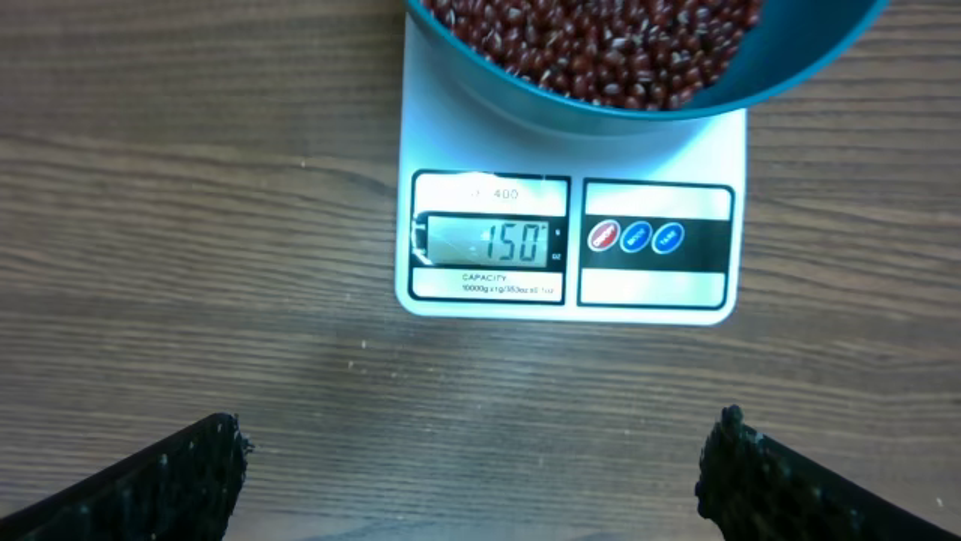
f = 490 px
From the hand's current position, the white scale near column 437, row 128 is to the left.
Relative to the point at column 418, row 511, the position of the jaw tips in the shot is higher.
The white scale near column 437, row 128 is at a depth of 21 cm.
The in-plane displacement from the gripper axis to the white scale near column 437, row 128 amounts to 2 cm to the left and 4 cm up.
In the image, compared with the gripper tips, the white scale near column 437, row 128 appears higher.
